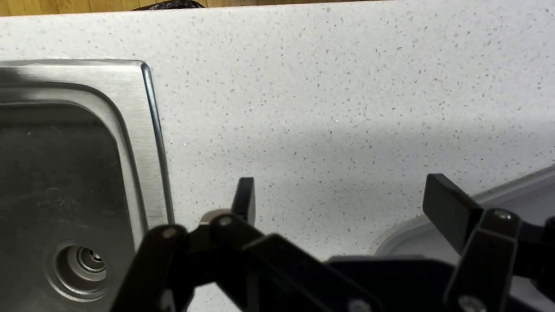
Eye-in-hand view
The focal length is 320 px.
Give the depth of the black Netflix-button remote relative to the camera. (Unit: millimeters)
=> not visible
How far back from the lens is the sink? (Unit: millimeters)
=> 316mm
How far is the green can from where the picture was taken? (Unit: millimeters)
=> can't see any green can
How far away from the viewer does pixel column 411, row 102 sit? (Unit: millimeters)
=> 301mm
